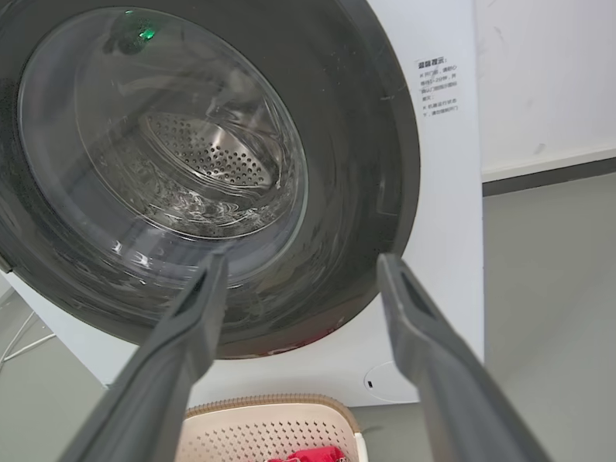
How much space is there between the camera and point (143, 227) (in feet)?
1.562

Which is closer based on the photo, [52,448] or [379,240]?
[379,240]

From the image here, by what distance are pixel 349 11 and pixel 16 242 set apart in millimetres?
429

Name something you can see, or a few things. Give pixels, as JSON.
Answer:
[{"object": "basket", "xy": [260, 443]}]

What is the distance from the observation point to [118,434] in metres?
0.063

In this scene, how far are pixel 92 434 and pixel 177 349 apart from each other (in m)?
0.023

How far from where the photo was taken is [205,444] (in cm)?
55.0

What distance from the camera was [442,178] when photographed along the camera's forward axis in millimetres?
362

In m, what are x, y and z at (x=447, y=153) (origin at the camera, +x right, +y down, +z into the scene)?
(0.124, -0.070, 0.349)

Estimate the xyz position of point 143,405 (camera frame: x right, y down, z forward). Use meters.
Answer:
(-0.030, 0.032, 0.068)

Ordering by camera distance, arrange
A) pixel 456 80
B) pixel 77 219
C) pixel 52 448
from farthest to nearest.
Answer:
pixel 52 448, pixel 77 219, pixel 456 80

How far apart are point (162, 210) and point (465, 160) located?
35.2 centimetres

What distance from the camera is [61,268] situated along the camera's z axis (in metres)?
0.445

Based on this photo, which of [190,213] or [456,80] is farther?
[190,213]

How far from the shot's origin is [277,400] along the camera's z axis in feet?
1.678

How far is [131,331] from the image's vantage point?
0.472 metres

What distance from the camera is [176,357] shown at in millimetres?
80

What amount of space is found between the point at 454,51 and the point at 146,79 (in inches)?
11.14
